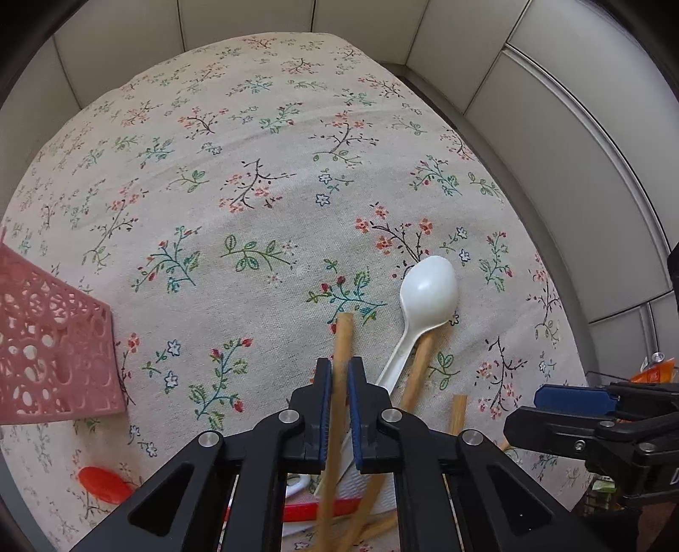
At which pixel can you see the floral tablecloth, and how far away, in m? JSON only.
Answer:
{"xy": [255, 170], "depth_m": 0.167}

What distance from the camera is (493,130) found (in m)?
0.57

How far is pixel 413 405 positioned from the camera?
13.2 cm

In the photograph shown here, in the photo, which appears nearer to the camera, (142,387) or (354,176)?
(142,387)

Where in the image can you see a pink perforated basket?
(55, 353)

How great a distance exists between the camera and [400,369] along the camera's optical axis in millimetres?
141

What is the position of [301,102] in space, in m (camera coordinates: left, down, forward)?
(0.038, -0.189, 0.199)

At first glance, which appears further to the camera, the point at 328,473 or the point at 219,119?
the point at 219,119

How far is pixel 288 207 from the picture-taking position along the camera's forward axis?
0.522 feet

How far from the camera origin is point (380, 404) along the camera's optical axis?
87mm

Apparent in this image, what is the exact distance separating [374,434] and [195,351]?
0.11 meters

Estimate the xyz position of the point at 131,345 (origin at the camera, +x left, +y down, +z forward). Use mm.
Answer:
(126, 28, 119)

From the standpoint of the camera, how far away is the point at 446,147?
204mm

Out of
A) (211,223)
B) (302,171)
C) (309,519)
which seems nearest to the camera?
(309,519)

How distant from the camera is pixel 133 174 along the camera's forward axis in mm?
154

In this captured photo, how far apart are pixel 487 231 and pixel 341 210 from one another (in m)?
0.12

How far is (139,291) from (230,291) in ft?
0.21

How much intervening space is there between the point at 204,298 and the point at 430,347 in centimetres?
13.2

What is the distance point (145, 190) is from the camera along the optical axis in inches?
5.97

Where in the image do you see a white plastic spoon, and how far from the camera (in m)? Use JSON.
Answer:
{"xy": [429, 289], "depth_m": 0.143}

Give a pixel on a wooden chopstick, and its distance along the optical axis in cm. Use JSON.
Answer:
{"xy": [343, 336], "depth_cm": 13.9}

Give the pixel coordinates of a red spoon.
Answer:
(104, 484)
